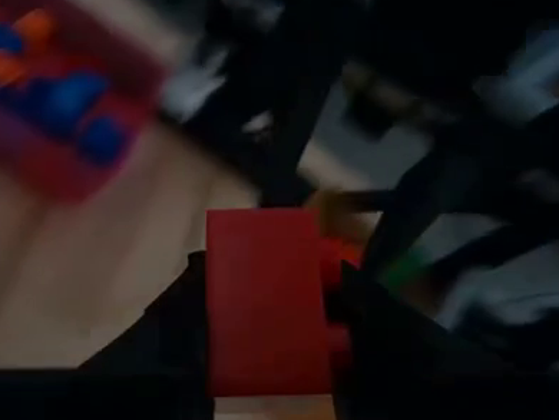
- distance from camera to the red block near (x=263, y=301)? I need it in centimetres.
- 7.6 cm
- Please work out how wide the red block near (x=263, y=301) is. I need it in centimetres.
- 1.9 cm
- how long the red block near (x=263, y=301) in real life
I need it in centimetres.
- 3.1 cm
